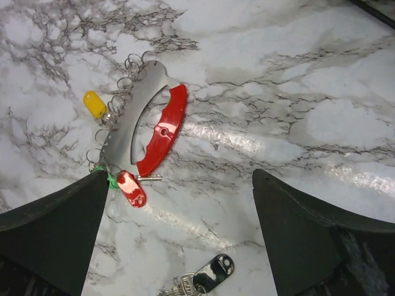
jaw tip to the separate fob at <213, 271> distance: 15.8cm
